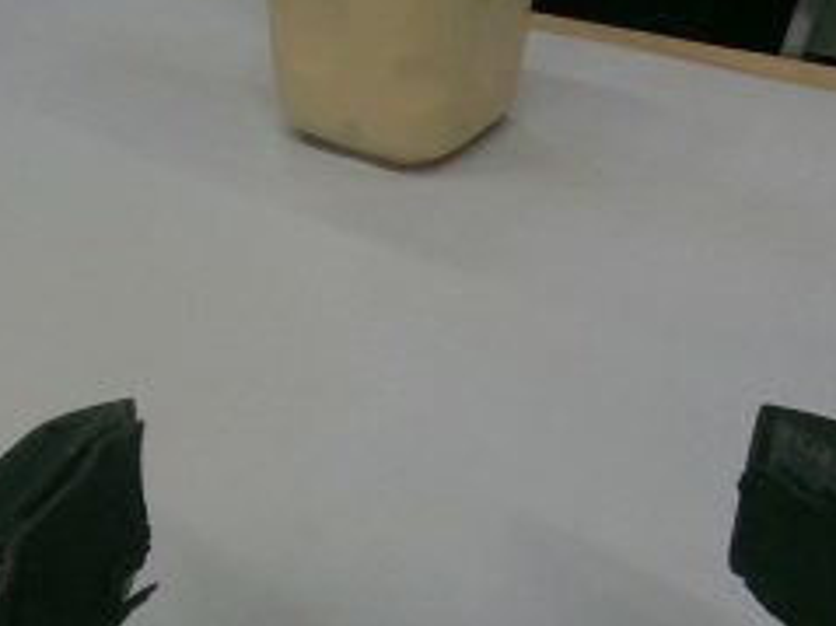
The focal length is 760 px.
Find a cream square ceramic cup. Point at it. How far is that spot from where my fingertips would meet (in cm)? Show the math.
Where the fingertips would meet: at (422, 449), depth ≈ 11.2 cm
Cream square ceramic cup: at (397, 54), depth ≈ 26.1 cm
Ahead = object depth - fingertip depth = 26.1 - 11.2 = 14.9 cm
Right of the fingertips ≈ 0.3 cm
Down from the fingertips ≈ -12.7 cm
Distance = sqrt(ahead^2 + right^2 + down^2) = sqrt(14.9^2 + 0.3^2 + (-12.7)^2) = 19.6 cm
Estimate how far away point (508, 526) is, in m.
0.17
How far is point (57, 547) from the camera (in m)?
0.07
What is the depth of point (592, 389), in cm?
20.3
